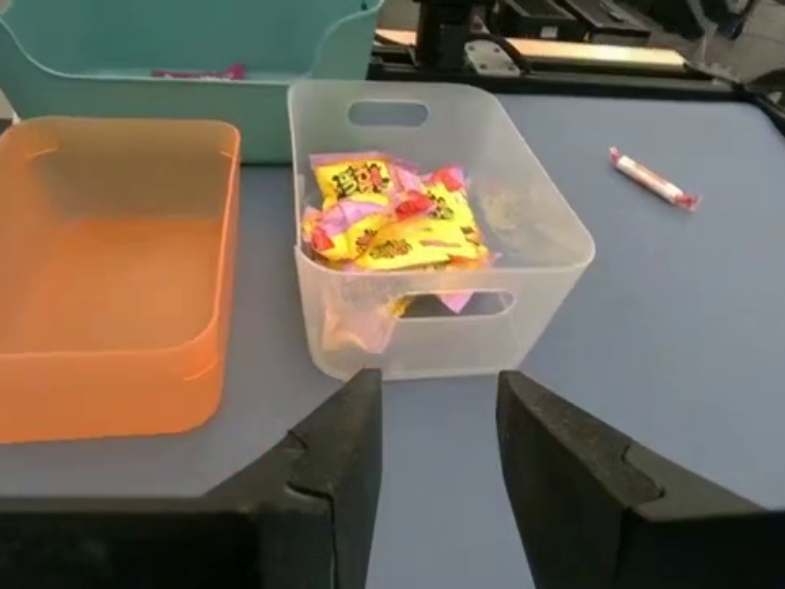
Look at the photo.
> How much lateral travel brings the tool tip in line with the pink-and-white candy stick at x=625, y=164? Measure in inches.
From here, 7.6 inches to the right.
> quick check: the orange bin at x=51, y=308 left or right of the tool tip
The answer is left.
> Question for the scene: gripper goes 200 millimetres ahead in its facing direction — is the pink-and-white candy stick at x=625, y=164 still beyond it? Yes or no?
yes
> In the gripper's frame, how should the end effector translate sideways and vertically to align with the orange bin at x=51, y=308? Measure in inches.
You'd move 7.9 inches to the left and 2.1 inches down.
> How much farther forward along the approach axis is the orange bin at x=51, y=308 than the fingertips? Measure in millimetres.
173 millimetres from the fingertips.
